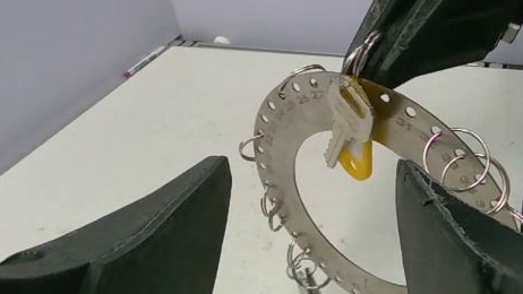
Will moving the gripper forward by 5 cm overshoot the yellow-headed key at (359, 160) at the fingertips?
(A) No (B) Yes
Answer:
B
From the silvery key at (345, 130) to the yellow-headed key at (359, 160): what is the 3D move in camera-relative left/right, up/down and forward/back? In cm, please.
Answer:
right 0.5 cm, down 1.2 cm, forward 0.2 cm
